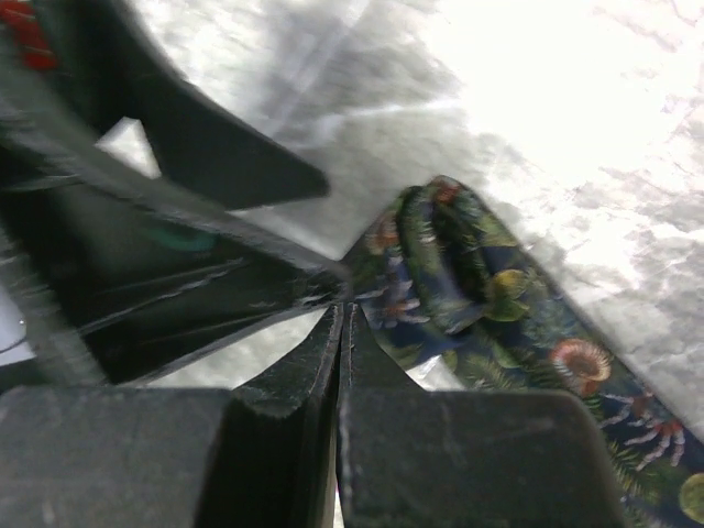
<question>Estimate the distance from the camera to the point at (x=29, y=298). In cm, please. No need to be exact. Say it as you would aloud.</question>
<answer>eleven centimetres</answer>
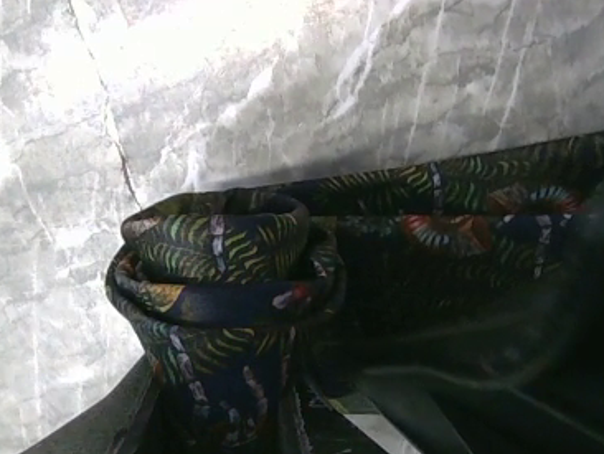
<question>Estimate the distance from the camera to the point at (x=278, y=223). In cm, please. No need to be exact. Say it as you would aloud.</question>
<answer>twelve centimetres</answer>
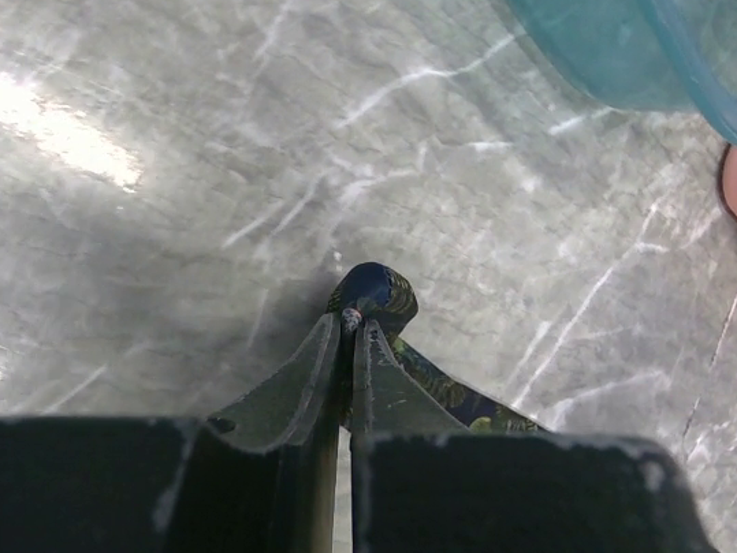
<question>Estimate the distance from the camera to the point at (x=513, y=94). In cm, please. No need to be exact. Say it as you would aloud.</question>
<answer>twenty-two centimetres</answer>
